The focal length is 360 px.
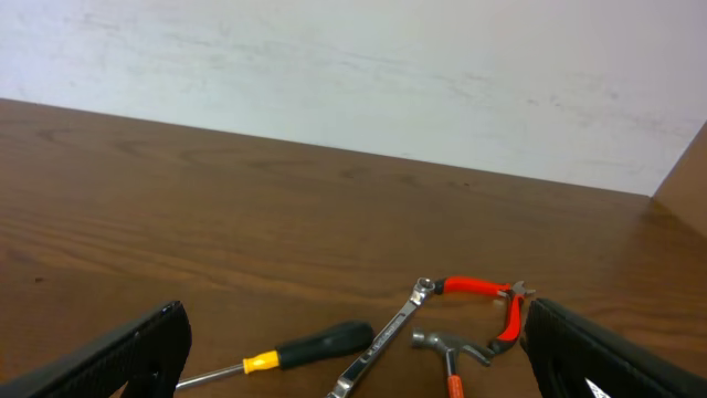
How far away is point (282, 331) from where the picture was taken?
28.8 centimetres

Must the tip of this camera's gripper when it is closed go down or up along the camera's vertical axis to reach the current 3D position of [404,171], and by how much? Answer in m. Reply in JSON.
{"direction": "up", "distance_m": 0.075}

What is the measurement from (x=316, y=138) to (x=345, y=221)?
22.3cm

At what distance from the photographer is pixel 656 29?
50.9cm

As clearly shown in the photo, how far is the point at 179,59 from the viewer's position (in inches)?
21.78

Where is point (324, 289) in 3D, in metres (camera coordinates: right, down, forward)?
(-0.024, 0.085, 0.334)

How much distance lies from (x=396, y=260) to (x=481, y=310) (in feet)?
0.317

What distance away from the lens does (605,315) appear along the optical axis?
1.168ft

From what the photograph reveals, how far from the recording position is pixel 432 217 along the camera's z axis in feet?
1.539

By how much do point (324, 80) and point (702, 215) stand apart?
626mm

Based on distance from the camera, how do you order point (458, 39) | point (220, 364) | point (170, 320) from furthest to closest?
point (458, 39)
point (220, 364)
point (170, 320)

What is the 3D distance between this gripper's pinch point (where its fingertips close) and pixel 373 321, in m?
0.228

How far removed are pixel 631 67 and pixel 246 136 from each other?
610 millimetres

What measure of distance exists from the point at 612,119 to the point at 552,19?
19.8 cm

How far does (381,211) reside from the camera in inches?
18.20

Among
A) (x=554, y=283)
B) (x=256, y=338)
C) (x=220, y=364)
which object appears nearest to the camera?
(x=220, y=364)

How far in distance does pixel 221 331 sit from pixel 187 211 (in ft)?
0.571

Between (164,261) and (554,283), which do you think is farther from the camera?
(554,283)

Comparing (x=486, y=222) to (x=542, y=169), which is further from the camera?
(x=542, y=169)

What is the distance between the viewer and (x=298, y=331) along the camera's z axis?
11.41 inches

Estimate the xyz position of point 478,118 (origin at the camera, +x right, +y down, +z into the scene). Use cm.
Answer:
(20.9, -12.7, 58.0)

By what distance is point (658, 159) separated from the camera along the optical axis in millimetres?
604

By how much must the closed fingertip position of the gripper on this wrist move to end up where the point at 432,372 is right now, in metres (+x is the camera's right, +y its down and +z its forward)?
(0.064, 0.100, 0.181)

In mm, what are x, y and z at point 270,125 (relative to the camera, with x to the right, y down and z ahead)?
(-134, -120, 600)

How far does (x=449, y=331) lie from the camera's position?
31.2 centimetres

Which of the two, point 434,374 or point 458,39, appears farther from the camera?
point 458,39

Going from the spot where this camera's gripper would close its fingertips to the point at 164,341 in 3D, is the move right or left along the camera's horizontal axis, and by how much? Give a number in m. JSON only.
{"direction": "left", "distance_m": 0.044}
